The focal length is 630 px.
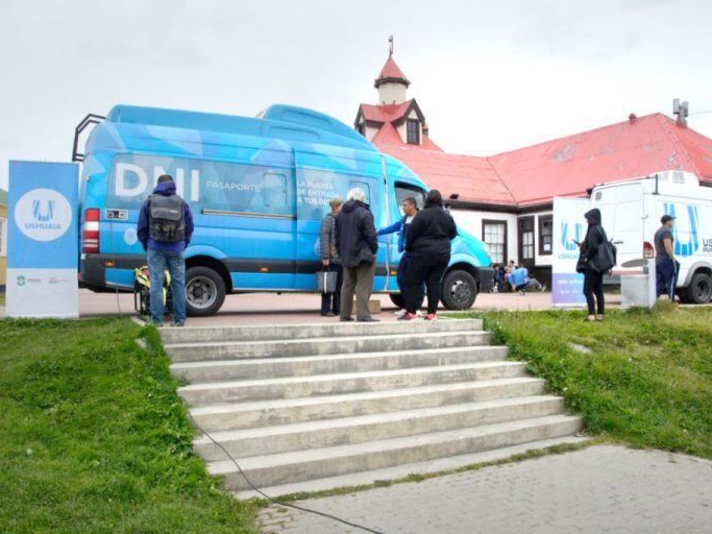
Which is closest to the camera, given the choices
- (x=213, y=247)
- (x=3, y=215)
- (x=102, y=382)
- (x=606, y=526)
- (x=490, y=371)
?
(x=606, y=526)

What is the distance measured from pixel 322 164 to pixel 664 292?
666 cm

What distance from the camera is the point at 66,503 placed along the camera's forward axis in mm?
3697

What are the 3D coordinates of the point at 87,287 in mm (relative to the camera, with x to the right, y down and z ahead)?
(-3721, 281, 8864)

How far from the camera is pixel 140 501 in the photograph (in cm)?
387

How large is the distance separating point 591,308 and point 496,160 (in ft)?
76.2

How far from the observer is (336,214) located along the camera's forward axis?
362 inches

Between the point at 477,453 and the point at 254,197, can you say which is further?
the point at 254,197

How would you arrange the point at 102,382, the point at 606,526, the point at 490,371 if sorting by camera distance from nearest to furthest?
the point at 606,526 → the point at 102,382 → the point at 490,371

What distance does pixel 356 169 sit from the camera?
1057 centimetres

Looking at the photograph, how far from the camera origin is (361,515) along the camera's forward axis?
399cm

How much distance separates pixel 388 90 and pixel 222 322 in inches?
1596

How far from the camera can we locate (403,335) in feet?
23.6

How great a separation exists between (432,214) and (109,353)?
4.26m

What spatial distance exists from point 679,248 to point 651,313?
4.10 metres

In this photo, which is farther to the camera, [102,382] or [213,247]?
[213,247]

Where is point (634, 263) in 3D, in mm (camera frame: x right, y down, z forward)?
(4770, -63, 10733)

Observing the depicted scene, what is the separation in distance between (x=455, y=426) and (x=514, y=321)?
2.95 meters

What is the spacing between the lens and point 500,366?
686 centimetres

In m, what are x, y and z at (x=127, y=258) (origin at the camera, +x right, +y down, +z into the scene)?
(-3.06, -0.12, 8.57)

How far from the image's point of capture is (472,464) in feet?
16.5

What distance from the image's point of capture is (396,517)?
3948 mm

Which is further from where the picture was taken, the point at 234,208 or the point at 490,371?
the point at 234,208
